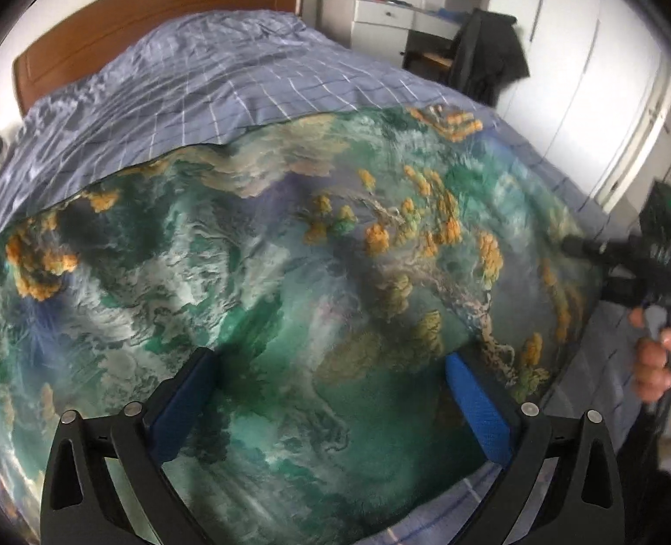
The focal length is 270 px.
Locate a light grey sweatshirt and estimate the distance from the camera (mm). not visible
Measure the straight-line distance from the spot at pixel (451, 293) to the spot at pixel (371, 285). roughly 44 millimeters
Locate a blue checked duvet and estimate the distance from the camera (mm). (229, 73), 470 millimeters
